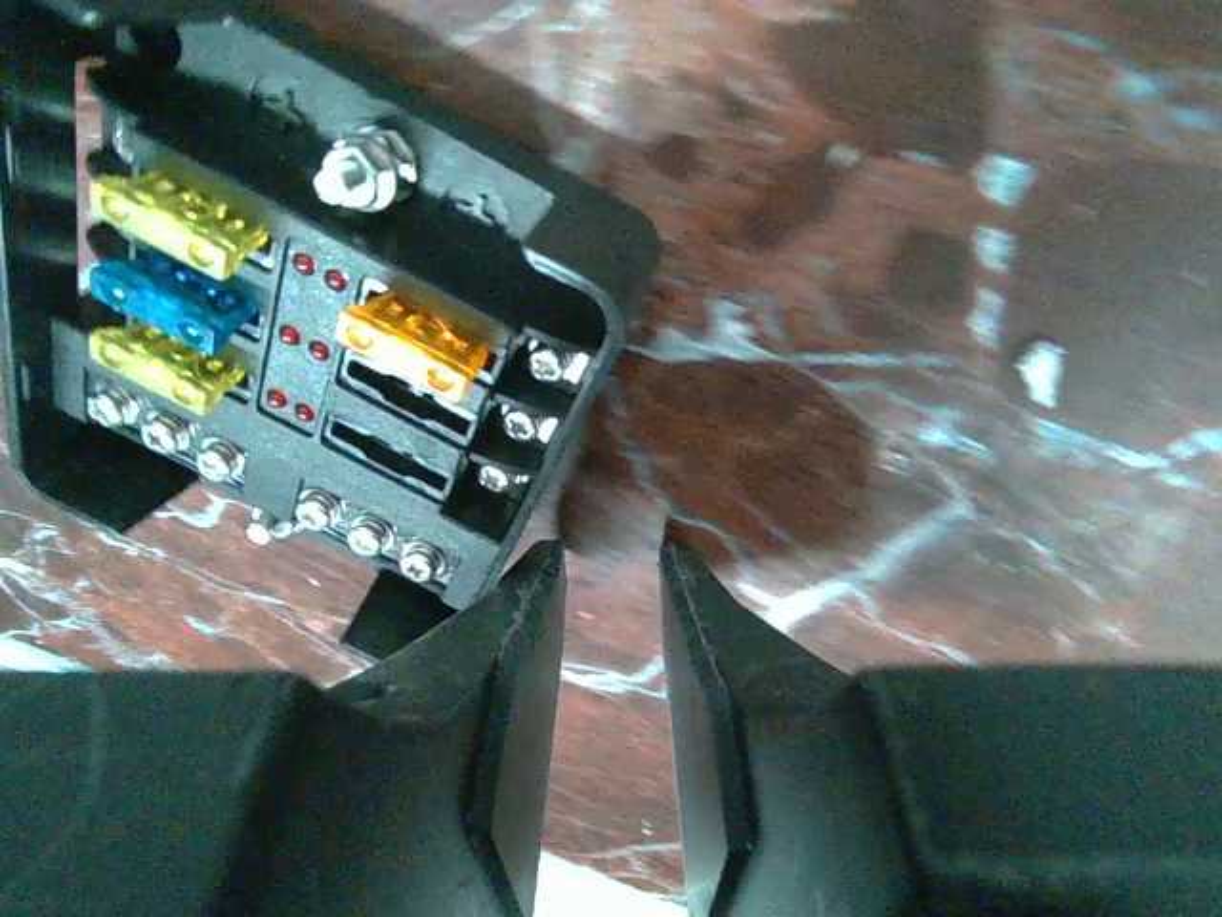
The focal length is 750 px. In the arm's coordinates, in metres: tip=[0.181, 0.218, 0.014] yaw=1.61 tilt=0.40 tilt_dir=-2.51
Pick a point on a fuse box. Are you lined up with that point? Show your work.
Fuse box: at (325, 306)
Where the gripper would land: (592, 543)
Error right in the picture ≈ -0.032 m
Error up in the picture ≈ 0.056 m
Picture right, in the arm's axes = (cos(yaw), sin(yaw)) = (cos(1.61), sin(1.61)) = (-0.039, 0.999)
Picture up, in the arm's axes = (-sin(yaw), cos(yaw)) = (-0.999, -0.039)
Move = error right × picture right + error up × picture up = -0.032 × (-0.039, 0.999) + 0.056 × (-0.999, -0.039) = (-0.055, -0.034) m
New position = tip + move = (0.181, 0.218) + (-0.055, -0.034) = (0.126, 0.184) m
Distance to move = √((-0.055)² + (-0.034)²) = 0.065 m
Lined up (within 0.02 m)? 0.065 ≥ 0.02, so no
